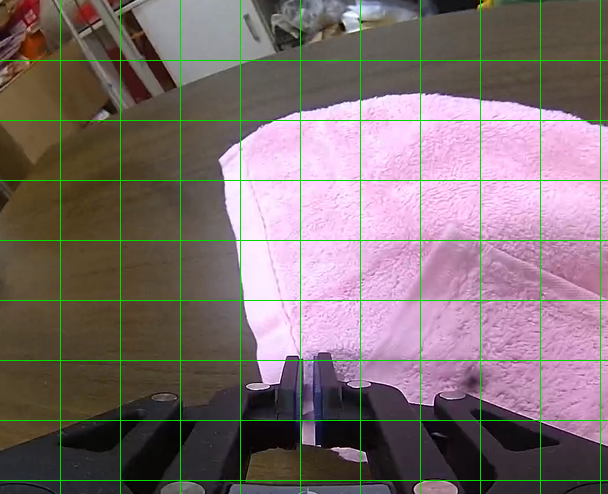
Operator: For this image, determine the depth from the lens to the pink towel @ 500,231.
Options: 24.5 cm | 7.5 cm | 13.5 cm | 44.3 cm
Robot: 13.5 cm
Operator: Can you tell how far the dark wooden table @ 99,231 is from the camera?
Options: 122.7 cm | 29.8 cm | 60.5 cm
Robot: 29.8 cm
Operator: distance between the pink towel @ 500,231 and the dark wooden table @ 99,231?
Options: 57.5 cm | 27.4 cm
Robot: 27.4 cm
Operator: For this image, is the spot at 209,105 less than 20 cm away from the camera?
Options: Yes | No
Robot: No
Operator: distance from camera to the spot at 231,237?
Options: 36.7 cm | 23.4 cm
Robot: 23.4 cm
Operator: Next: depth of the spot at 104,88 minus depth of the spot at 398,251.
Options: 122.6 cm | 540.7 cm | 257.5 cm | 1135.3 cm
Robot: 122.6 cm
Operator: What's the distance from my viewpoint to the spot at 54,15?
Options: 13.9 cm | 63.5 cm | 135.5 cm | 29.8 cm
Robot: 135.5 cm
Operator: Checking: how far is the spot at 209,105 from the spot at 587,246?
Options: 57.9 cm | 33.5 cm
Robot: 33.5 cm
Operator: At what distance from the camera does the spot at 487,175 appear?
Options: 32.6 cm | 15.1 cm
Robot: 15.1 cm
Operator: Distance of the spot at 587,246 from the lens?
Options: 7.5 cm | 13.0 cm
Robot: 13.0 cm
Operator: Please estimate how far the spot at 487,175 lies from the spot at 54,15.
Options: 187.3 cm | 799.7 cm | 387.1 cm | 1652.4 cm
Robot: 187.3 cm
